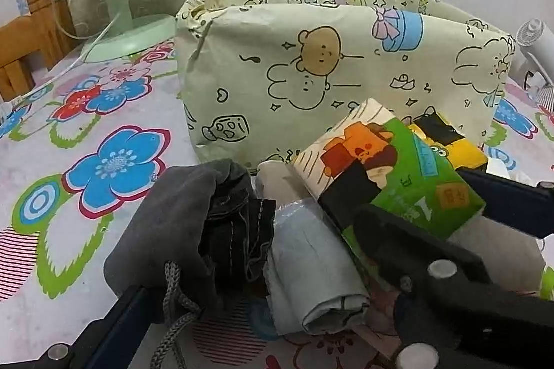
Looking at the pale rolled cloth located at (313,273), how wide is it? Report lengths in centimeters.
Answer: 3.5 cm
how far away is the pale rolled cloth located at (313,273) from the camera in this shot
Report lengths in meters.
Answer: 0.113 m
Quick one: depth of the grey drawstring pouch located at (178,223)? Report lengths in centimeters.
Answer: 10.7 cm
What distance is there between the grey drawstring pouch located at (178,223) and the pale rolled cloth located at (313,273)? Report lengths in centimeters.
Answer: 5.3 cm
